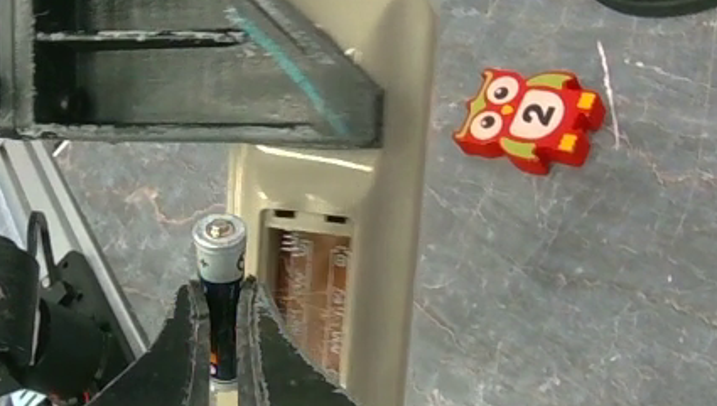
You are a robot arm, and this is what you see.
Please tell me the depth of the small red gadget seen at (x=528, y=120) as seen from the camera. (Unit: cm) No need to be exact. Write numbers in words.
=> Forty-two centimetres.
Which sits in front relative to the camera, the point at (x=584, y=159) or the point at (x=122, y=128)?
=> The point at (x=122, y=128).
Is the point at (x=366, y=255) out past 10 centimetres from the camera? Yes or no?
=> Yes.
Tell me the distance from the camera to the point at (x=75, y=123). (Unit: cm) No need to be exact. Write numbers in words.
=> Seventeen centimetres.
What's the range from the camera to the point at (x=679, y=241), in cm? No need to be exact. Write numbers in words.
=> Thirty-seven centimetres.
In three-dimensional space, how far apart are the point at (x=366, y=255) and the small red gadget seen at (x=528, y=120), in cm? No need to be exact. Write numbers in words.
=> Twenty-six centimetres.
